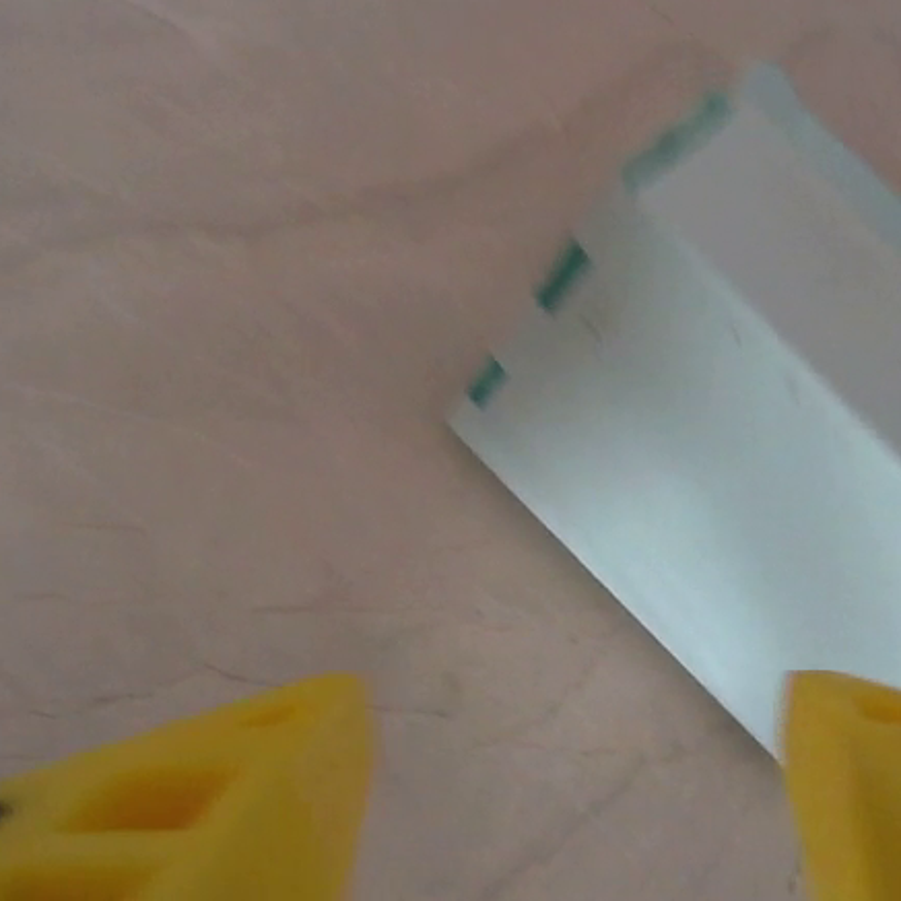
<question>How much further along its pointing direction must the tool tip go to reach the level of the paper box at x=848, y=510?
A: 10.0 centimeters
B: 3.0 centimeters
C: 18.0 centimeters
D: 5.5 centimeters</question>
<answer>D</answer>
<question>what's the side-to-side gap from the fingers to the paper box at x=848, y=510
A: 5.0 centimeters right
B: 5.0 centimeters left</question>
<answer>A</answer>
